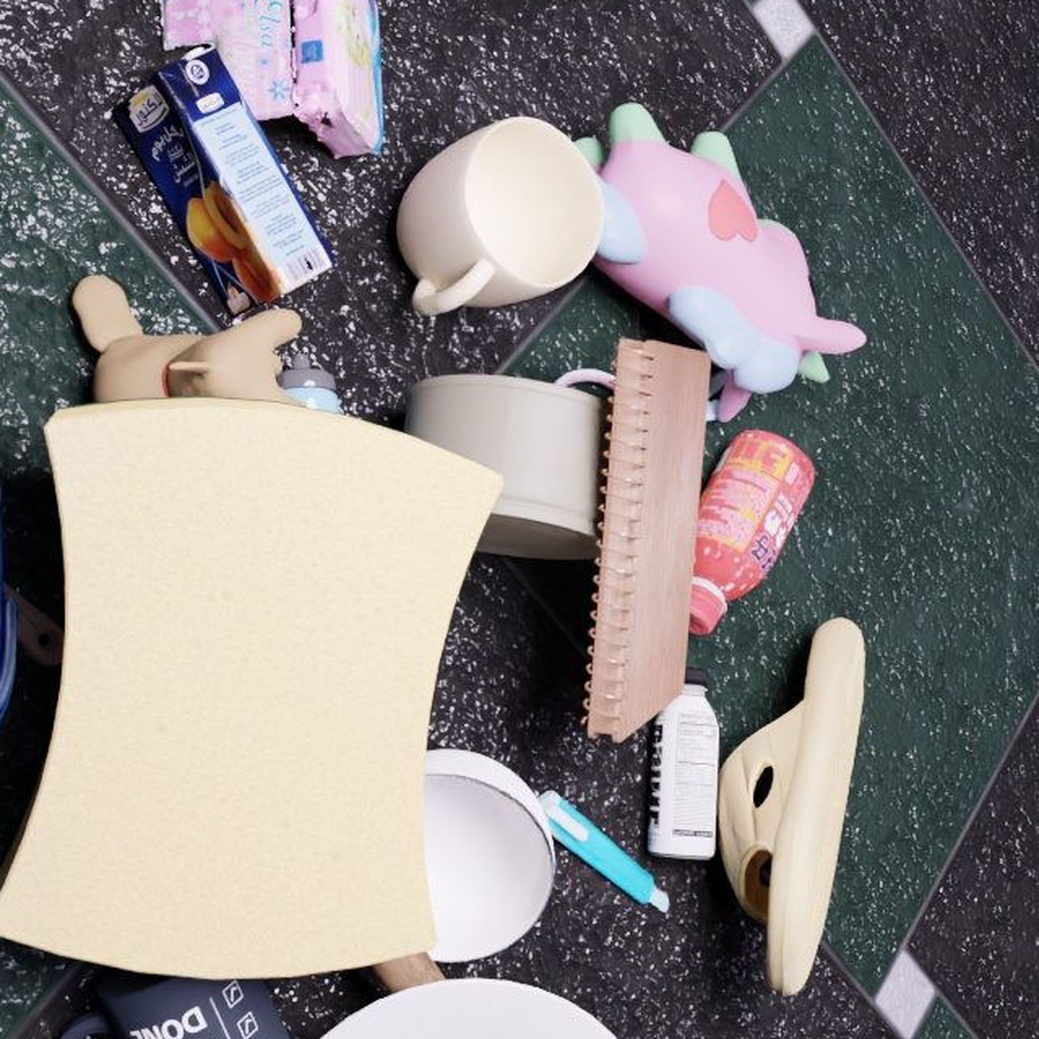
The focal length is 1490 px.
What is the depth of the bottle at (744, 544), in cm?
96.2
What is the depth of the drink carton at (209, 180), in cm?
79.0
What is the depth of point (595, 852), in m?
0.892
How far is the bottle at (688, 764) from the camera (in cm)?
92.6
